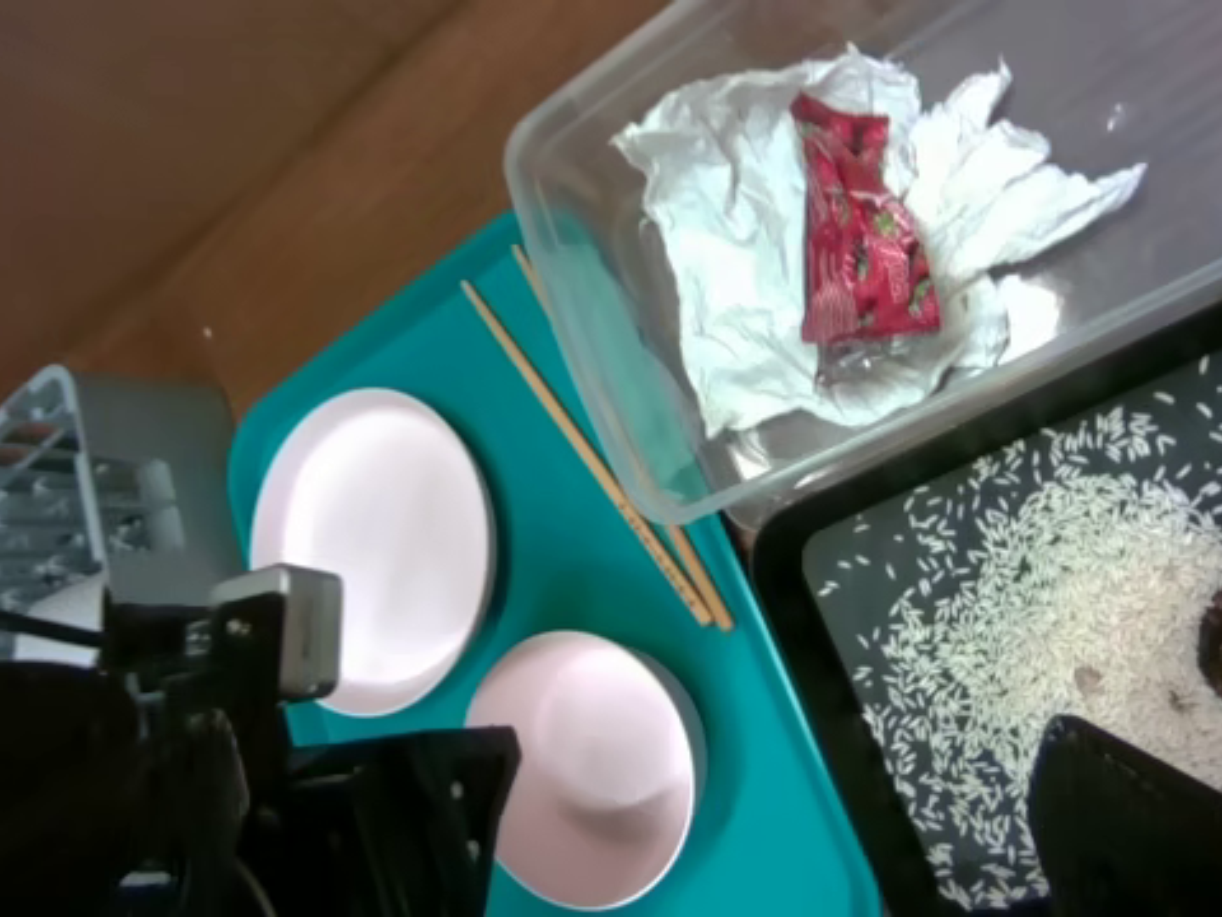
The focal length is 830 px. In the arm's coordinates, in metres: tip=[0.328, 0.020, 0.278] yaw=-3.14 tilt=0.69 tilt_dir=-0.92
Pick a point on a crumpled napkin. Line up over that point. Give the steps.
Crumpled napkin: pixel (744, 230)
Going straight down, the gripper lands at: (934, 602)
Gap right in the picture ≈ -0.077 m
Gap up in the picture ≈ 0.168 m
Picture right, in the arm's axes = (cos(yaw), sin(yaw)) = (cos(-3.14), sin(-3.14)) = (-1.000, -0.002)
Picture up, in the arm's axes = (-sin(yaw), cos(yaw)) = (0.002, -1.000)
Move = gap right × picture right + gap up × picture up = -0.077 × (-1.000, -0.002) + 0.168 × (0.002, -1.000) = (0.077, -0.168) m
Goal = tip + move = (0.328, 0.020) + (0.077, -0.168) = (0.405, -0.148) m
Length of the move = √(0.077² + (-0.168)²) = 0.185 m
Already lined up (within 0.02 m)? 0.185 ≥ 0.02, so no
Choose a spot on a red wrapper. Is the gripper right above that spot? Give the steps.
Red wrapper: pixel (859, 230)
Going straight down, the gripper lands at: (934, 602)
Gap right in the picture ≈ -0.020 m
Gap up in the picture ≈ 0.149 m
Picture right, in the arm's axes = (cos(yaw), sin(yaw)) = (cos(-3.14), sin(-3.14)) = (-1.000, -0.002)
Picture up, in the arm's axes = (-sin(yaw), cos(yaw)) = (0.002, -1.000)
Move = gap right × picture right + gap up × picture up = -0.020 × (-1.000, -0.002) + 0.149 × (0.002, -1.000) = (0.020, -0.149) m
Goal = tip + move = (0.328, 0.020) + (0.020, -0.149) = (0.348, -0.129) m
Length of the move = √(0.020² + (-0.149)²) = 0.150 m
Lined up (within 0.02 m)? 0.150 ≥ 0.02, so no
